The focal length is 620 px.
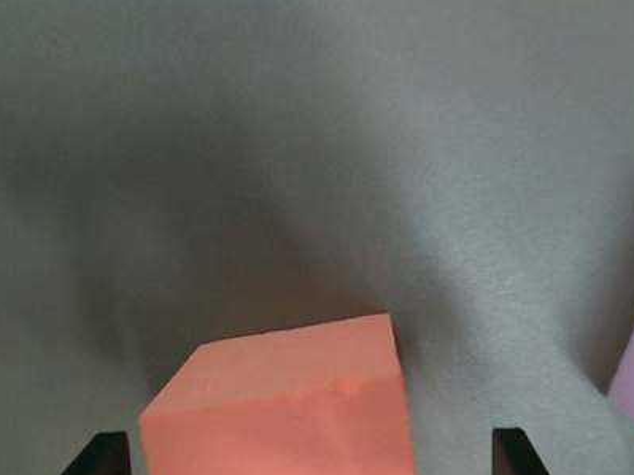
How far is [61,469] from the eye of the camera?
0.671ft

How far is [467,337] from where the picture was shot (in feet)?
0.64

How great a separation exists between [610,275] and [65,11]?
0.624ft

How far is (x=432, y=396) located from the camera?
0.20 m

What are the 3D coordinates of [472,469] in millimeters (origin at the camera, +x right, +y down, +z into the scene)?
(50, 75, 198)

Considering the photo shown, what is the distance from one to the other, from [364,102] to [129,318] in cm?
10.1

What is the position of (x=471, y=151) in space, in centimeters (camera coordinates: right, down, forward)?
(4.8, -2.7, 18.9)

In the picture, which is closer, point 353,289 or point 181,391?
point 181,391

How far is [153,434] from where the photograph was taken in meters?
0.14

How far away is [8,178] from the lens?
197mm

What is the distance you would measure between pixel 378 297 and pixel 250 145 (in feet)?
0.20

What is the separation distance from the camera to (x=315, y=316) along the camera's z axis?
19.6 centimetres

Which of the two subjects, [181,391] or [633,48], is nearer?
[181,391]

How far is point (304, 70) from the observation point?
190mm

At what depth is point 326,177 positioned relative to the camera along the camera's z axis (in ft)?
0.63

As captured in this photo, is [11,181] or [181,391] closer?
[181,391]

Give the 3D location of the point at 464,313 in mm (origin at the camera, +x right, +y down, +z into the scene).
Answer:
(47, 24, 194)

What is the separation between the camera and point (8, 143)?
19.6 cm

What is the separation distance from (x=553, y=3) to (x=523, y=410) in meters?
0.13

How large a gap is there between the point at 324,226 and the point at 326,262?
12mm

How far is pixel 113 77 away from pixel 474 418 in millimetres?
157
